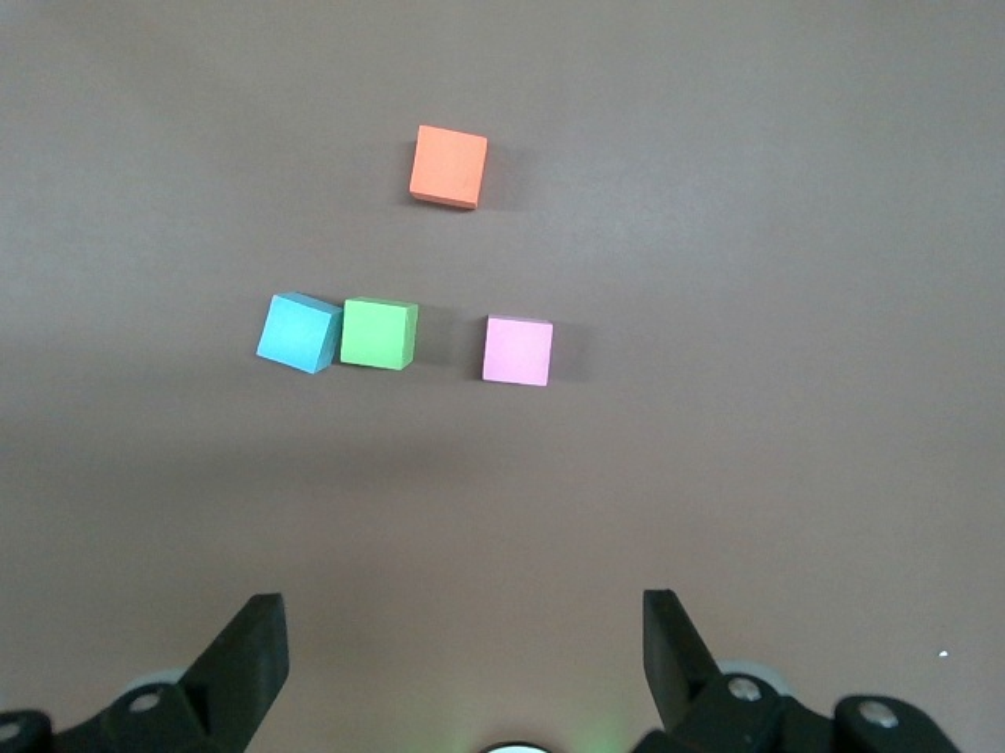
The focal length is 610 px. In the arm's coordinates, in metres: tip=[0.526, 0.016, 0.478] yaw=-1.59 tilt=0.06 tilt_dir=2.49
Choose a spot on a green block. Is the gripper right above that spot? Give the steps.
Green block: at (379, 328)
Where the gripper would land: (505, 369)
Gap right in the image ≈ -0.119 m
Gap up in the image ≈ 0.042 m
Image right, in the arm's axes = (cos(yaw), sin(yaw)) = (cos(-1.59), sin(-1.59)) = (-0.019, -1.000)
Image up, in the arm's axes = (-sin(yaw), cos(yaw)) = (1.000, -0.019)
Move = gap right × image right + gap up × image up = -0.119 × (-0.019, -1.000) + 0.042 × (1.000, -0.019) = (0.044, 0.118) m
Target = tip + move = (0.526, 0.016) + (0.044, 0.118) = (0.570, 0.134) m
Distance to move = √(0.044² + 0.118²) = 0.126 m
Lined up (within 0.02 m)? 0.126 ≥ 0.02, so no
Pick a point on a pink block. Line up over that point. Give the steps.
Pink block: at (518, 344)
Where the gripper would land: (505, 369)
Gap right in the image ≈ 0.014 m
Gap up in the image ≈ 0.024 m
Image right, in the arm's axes = (cos(yaw), sin(yaw)) = (cos(-1.59), sin(-1.59)) = (-0.019, -1.000)
Image up, in the arm's axes = (-sin(yaw), cos(yaw)) = (1.000, -0.019)
Move = gap right × image right + gap up × image up = 0.014 × (-0.019, -1.000) + 0.024 × (1.000, -0.019) = (0.024, -0.014) m
Target = tip + move = (0.526, 0.016) + (0.024, -0.014) = (0.550, 0.002) m
Distance to move = √(0.024² + (-0.014)²) = 0.028 m
Already lined up (within 0.02 m)? 0.028 ≥ 0.02, so no
